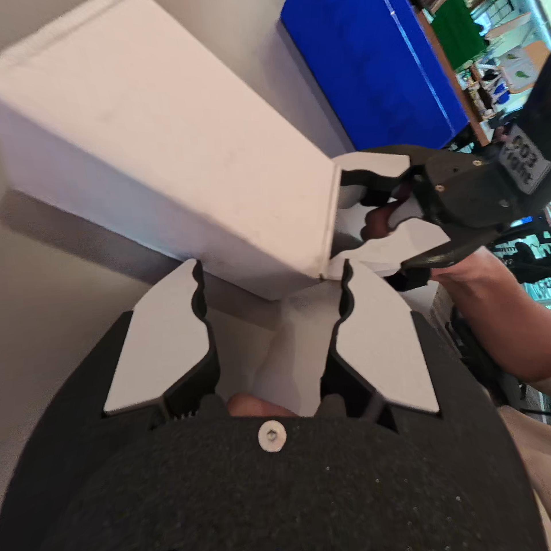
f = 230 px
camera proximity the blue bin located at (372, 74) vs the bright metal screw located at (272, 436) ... The bright metal screw.
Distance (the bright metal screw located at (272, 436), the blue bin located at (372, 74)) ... 38.2 cm.
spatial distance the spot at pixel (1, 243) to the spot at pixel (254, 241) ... 11.1 cm.
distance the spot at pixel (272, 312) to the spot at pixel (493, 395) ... 43.4 cm.
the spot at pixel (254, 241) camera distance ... 11.6 cm.
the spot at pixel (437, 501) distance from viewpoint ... 4.1 cm.
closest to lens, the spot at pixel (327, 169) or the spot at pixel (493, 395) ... The spot at pixel (327, 169).
